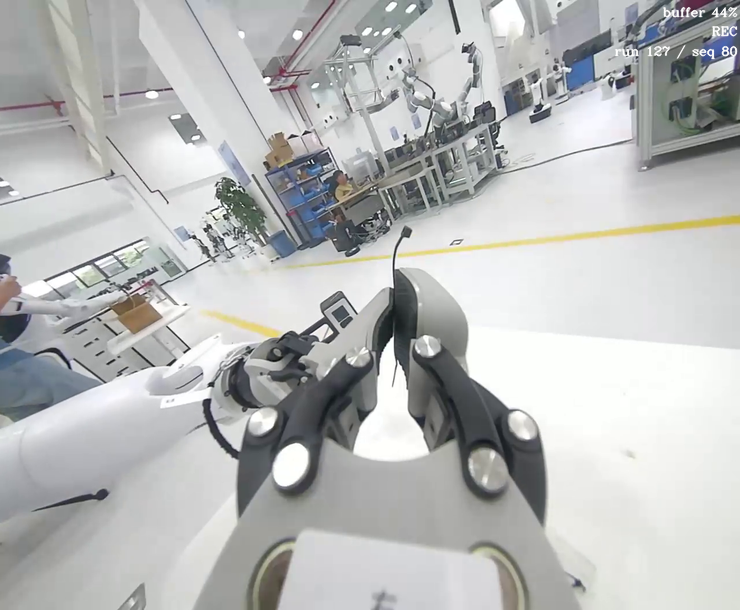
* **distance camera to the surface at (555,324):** 5ft
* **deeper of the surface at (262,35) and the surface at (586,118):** the surface at (262,35)
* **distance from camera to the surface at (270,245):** 18ft
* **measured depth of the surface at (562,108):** 17ft
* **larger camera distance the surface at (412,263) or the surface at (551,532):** the surface at (412,263)
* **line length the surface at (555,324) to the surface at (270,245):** 18ft
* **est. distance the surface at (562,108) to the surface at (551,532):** 23ft
